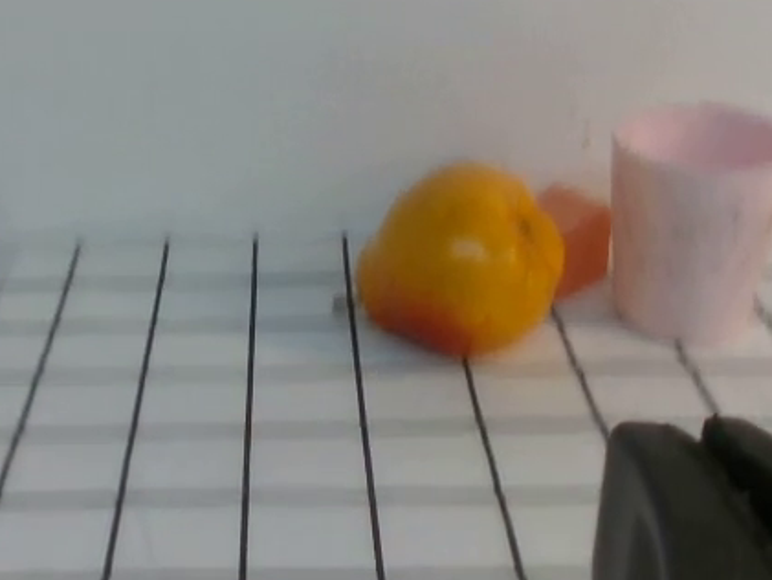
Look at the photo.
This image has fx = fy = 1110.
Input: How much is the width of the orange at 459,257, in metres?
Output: 0.082 m.
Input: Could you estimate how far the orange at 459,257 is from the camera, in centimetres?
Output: 47.5 cm.
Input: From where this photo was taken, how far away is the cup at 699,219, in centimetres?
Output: 48.2 cm.
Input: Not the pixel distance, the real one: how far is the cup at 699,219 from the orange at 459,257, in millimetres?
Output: 105 mm.
